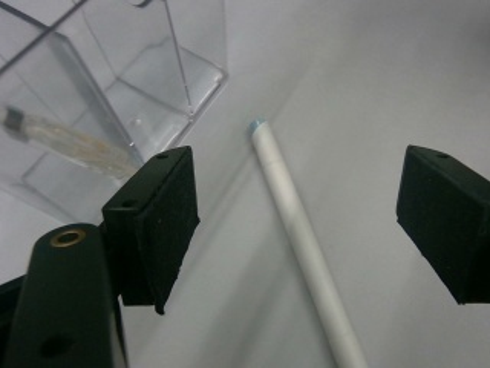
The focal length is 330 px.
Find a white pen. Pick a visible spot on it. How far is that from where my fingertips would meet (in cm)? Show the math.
Where the fingertips would meet: at (305, 190), depth ≈ 11.2 cm
White pen: at (299, 230), depth ≈ 16.8 cm
Ahead = object depth - fingertip depth = 16.8 - 11.2 = 5.6 cm
Right of the fingertips ≈ 0.2 cm
Down from the fingertips ≈ 2.1 cm
Total distance = √(ahead² + right² + down²) = √(5.6² + 0.2² + 2.1²) = 6.0 cm
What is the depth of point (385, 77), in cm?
22.4
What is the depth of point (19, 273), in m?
0.16
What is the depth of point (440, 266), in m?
0.09
